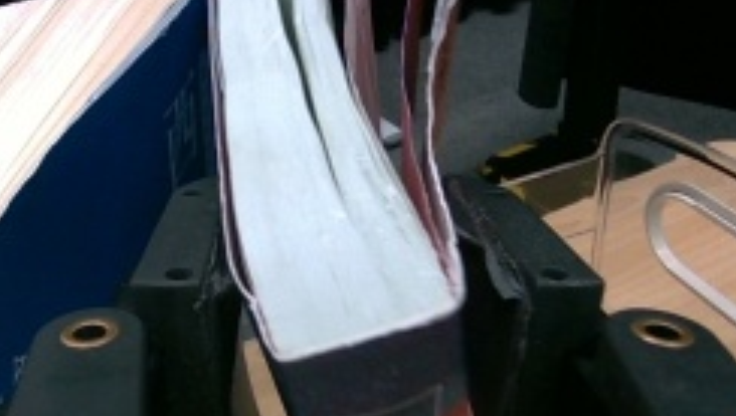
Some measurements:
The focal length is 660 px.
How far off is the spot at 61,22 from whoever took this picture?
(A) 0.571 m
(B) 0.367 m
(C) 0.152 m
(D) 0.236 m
C
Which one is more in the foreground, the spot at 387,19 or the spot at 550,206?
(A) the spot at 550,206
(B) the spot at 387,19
A
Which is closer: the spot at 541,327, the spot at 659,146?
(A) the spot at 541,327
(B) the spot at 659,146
A
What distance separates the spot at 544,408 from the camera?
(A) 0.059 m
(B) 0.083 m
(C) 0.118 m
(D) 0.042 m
B
